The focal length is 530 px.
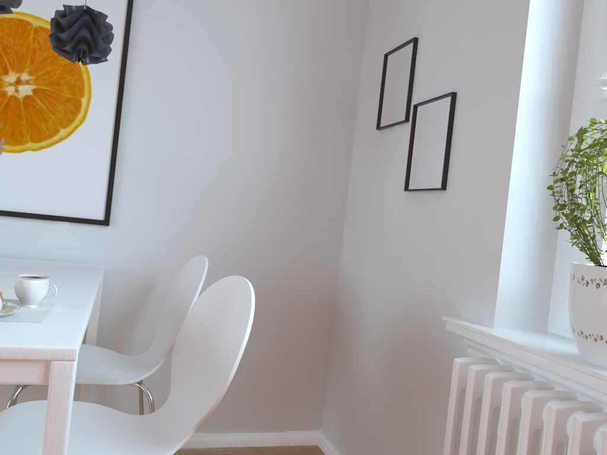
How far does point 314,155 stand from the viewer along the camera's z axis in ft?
7.97

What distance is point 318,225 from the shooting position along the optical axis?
2.45 m

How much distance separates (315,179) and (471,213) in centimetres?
97

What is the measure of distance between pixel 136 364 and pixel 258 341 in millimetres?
613

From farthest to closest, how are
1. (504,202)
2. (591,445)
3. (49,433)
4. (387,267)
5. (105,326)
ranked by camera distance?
(105,326), (387,267), (504,202), (591,445), (49,433)

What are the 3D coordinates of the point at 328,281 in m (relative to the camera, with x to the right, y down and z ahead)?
(0.19, 0.28, 2.47)

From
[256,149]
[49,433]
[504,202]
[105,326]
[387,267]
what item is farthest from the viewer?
[256,149]

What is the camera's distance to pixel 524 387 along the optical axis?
1.18 meters

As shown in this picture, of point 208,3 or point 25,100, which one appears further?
point 208,3

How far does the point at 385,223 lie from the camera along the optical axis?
210 centimetres

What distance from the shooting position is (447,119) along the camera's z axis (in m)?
1.74

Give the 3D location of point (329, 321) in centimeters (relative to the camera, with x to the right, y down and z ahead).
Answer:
(20, 47, 248)

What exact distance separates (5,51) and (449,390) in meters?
2.02

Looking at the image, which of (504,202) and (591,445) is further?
(504,202)

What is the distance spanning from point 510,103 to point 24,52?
178 centimetres

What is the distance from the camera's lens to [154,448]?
1293mm

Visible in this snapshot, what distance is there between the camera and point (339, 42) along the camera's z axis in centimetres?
245

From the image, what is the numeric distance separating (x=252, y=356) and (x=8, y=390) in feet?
3.26

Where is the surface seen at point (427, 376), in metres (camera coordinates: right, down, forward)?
(0.46, 0.51, 1.71)

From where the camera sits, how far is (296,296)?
2.43 m

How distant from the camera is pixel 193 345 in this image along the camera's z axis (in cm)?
150

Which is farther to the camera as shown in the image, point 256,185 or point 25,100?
point 256,185

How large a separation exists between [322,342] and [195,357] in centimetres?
111
